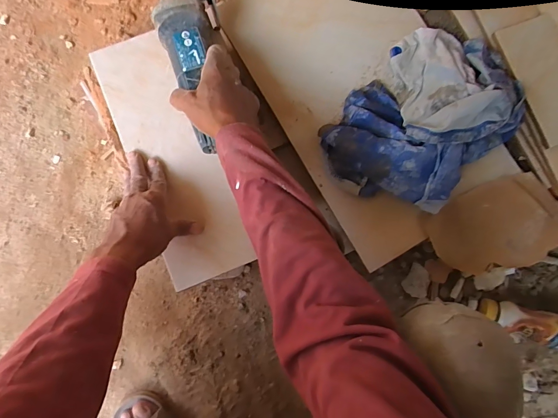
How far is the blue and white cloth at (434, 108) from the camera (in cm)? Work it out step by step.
Edges: (497, 52), (356, 195)
Actual size: about 30.0 cm
Size in pixels = sqrt((497 - 356)^2 + (195 - 52)^2) = 201 px
Focal length: about 340 px
Depth = focal length * actual size / size in pixels = 340 * 30.0 / 201 = 50.7 cm
